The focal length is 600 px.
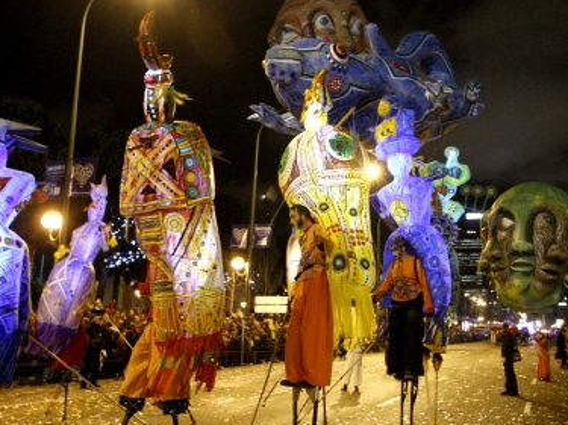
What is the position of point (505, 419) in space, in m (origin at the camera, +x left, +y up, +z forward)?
(-3.85, -3.61, 10.23)

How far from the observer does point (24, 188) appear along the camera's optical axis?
703 cm

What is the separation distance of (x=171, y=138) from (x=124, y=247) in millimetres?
31726

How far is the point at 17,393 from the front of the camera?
13.9 metres

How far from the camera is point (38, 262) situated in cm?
3874

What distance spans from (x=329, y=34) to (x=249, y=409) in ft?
23.6

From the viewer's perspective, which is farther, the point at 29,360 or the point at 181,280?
the point at 29,360

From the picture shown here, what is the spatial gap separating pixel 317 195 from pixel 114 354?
13.8 m

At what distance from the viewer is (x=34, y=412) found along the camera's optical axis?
11.1 meters

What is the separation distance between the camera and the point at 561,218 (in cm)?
547

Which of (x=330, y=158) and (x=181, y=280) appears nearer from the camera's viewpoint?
(x=181, y=280)

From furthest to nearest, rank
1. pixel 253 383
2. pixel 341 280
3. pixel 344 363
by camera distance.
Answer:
pixel 344 363 → pixel 253 383 → pixel 341 280

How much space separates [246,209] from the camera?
43.6 meters

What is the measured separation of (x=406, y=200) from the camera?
8.80 meters

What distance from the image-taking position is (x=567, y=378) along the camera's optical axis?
1928cm

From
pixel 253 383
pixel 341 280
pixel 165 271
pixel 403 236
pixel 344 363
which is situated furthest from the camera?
pixel 344 363

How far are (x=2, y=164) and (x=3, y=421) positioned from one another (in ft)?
16.9

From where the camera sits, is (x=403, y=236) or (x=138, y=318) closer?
(x=403, y=236)

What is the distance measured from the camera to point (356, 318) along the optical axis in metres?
6.75

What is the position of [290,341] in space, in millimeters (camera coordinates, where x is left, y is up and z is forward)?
(-57, -1115, 5234)

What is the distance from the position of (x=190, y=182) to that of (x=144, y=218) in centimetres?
49

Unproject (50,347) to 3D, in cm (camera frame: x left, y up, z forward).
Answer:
(365, -212, 980)

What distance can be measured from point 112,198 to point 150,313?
2788 centimetres
